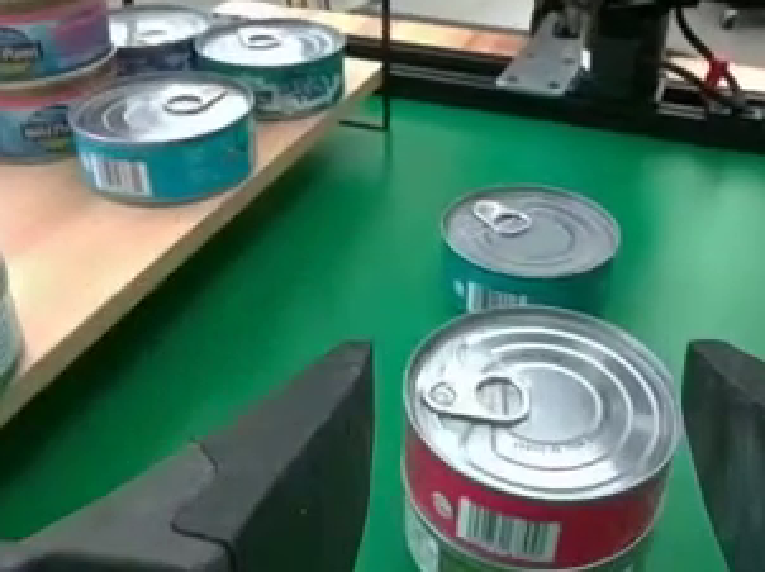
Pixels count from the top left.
camera to the bluish-sided tin at (x=533, y=239) distance pls
1: 4.0 inches
2: 15.3 inches
3: 7.9 inches
-> 2
Does the can at (x=165, y=125) stretch wider than 1.7 inches?
1: No
2: Yes
-> 2
From where this photo was taken, how far away is the can at (x=165, y=125)?
1: 14.9 inches
2: 27.0 inches
-> 1
